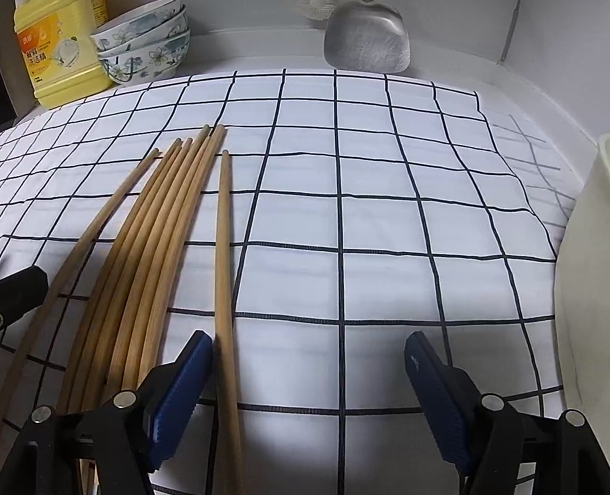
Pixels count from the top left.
> Which one is closer up, the point at column 157, row 74 or the point at column 114, row 119?
the point at column 114, row 119
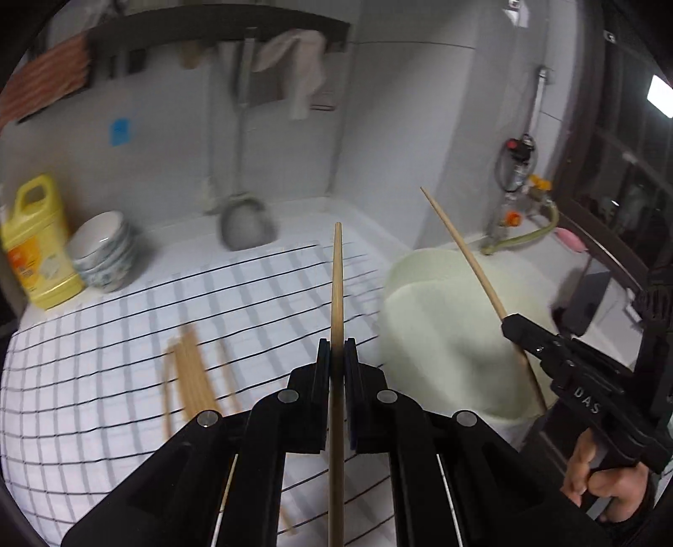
> Which one is closer up, the point at column 244, row 147 or the point at column 392, row 357?
the point at column 392, row 357
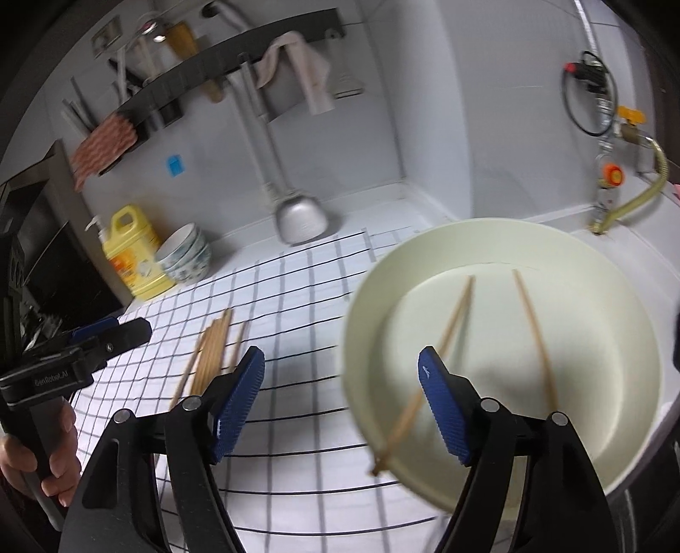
> Which one is closer up, the point at column 487, row 185 or the point at column 168, row 201?
the point at column 487, row 185
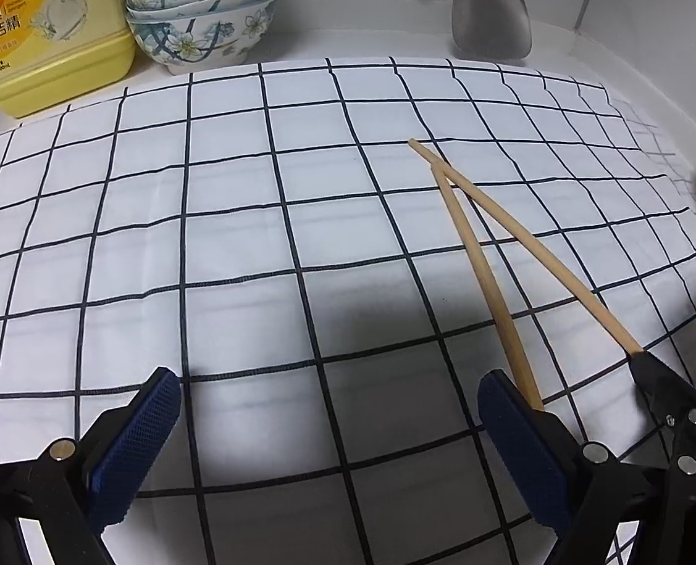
> Which one is closer up, the point at column 413, row 51 or the point at column 92, row 338?
the point at column 92, row 338
